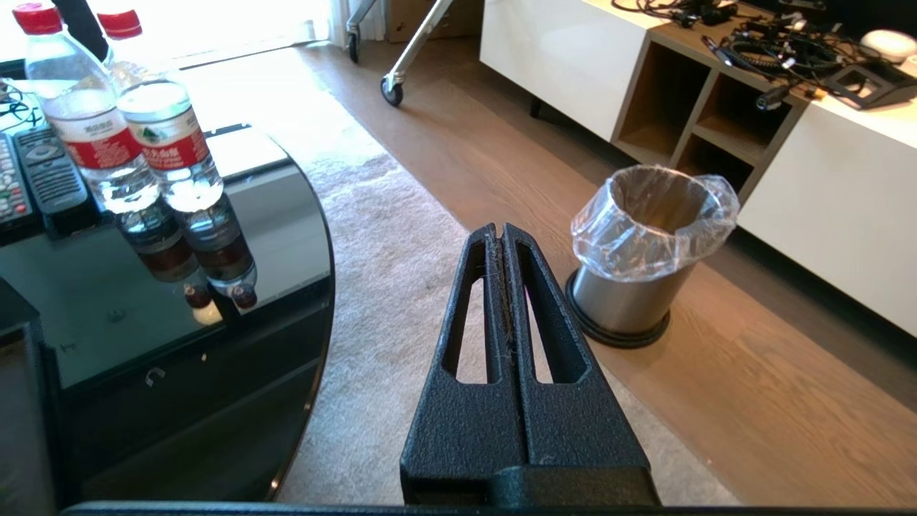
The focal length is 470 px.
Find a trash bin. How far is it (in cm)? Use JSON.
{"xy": [663, 208], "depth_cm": 90.9}
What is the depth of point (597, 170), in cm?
141.4
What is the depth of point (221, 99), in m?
1.54
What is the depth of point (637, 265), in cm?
74.2
